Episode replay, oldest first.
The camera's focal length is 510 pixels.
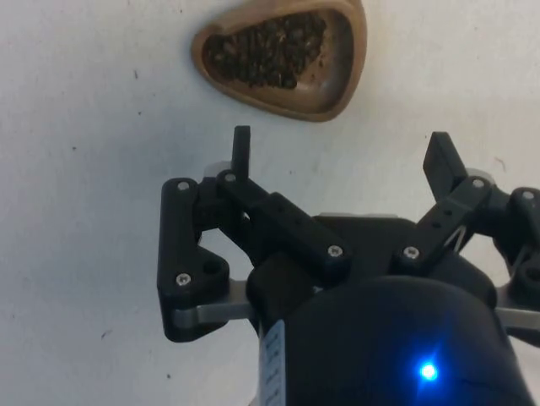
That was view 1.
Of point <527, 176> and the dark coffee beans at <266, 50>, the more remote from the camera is point <527, 176>.
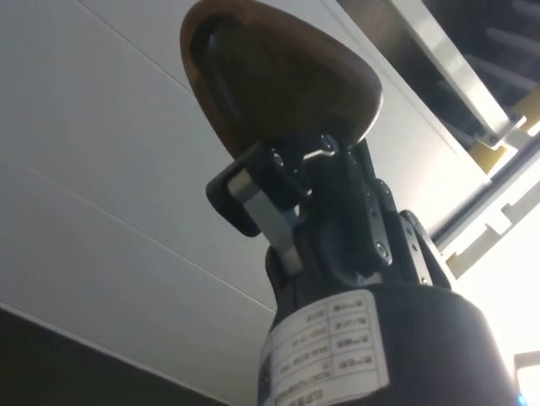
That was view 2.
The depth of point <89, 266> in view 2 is 163.4 centimetres.
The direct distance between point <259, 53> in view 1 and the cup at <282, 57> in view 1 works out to 1.4 centimetres.
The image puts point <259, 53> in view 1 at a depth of 29.7 centimetres.
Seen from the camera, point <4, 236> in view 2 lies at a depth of 148.5 centimetres.
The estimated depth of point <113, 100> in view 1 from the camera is 32.6 centimetres.
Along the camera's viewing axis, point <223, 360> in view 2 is 207.7 centimetres out.
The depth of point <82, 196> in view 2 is 149.6 centimetres.
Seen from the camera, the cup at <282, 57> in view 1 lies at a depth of 30.3 centimetres.
